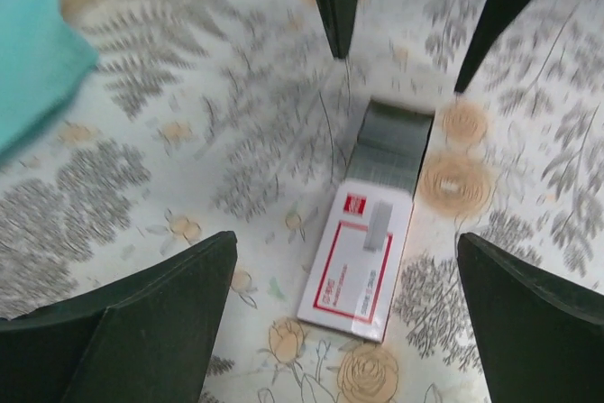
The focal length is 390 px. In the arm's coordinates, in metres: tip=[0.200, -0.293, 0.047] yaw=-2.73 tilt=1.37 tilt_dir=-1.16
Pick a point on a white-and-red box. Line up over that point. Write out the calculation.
White-and-red box: at (344, 304)
Going straight down, the gripper lands at: (348, 264)
Error right in the image ≈ -0.001 m
Error up in the image ≈ -0.018 m
Image right, in the arm's axes = (cos(yaw), sin(yaw)) = (cos(-2.73), sin(-2.73)) = (-0.916, -0.400)
Image up, in the arm's axes = (-sin(yaw), cos(yaw)) = (0.400, -0.916)
Move = error right × image right + error up × image up = -0.001 × (-0.916, -0.400) + (-0.018) × (0.400, -0.916) = (-0.006, 0.017) m
New position = tip + move = (0.200, -0.293) + (-0.006, 0.017) = (0.194, -0.276) m
Distance to move = √((-0.006)² + 0.017²) = 0.018 m
Lined up before the move (within 0.02 m)? 0.018 < 0.02, so yes
